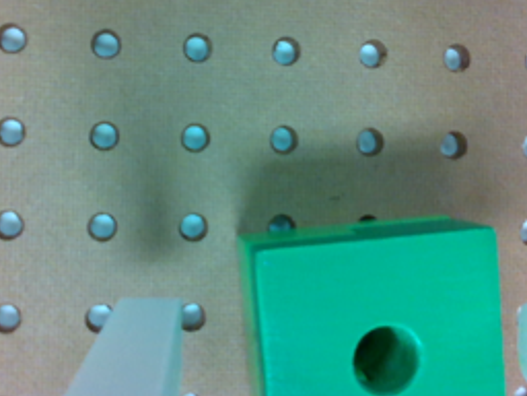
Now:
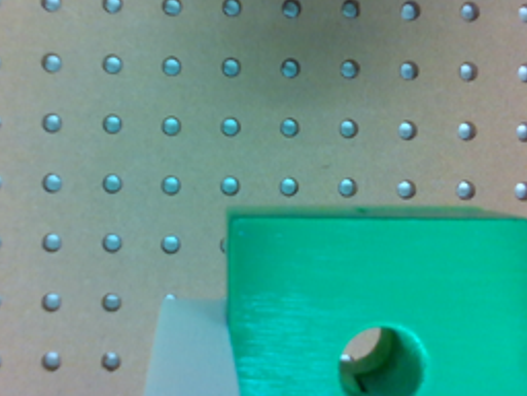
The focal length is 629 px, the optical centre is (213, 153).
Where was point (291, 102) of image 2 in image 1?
[286, 101]
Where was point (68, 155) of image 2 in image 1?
out of view
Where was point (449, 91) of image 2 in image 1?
[513, 89]
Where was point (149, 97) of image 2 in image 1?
[69, 91]
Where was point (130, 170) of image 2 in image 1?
[39, 203]
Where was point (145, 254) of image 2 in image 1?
[61, 334]
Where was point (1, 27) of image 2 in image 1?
out of view
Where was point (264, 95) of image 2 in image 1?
[246, 91]
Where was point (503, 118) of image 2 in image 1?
out of view
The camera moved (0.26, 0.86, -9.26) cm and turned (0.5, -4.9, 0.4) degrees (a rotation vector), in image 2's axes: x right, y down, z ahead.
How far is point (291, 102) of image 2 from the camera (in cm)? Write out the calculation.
Match in image 1: (286, 101)
Lens distortion: small
With the camera's turn undone = (286, 101) rotated by (-0.5, 4.9, -0.4) degrees = (341, 105)
Parallax in x = 341 - 291 = 50 px
Pixels from centre = 341 - 213 = 128 px
Depth = (focal length * move right - pixels from centre * move ahead) / parallax = (629 * 0.26 - 128 * (-9.26)) / 50 = (163.54 - (-1185.28)) / 50 = 1348.82 / 50 = 27.0 cm
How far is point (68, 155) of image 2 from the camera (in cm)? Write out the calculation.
Match in image 1: out of view, so can't triangulate
Depth by eye ≈ 26.9 cm
